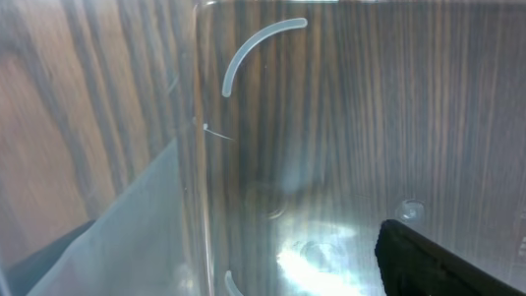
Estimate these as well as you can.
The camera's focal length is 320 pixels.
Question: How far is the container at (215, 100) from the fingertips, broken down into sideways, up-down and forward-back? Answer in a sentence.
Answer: In the end effector's own frame, reaching the container takes a move of 1.1 cm left, 2.5 cm up and 4.2 cm forward.

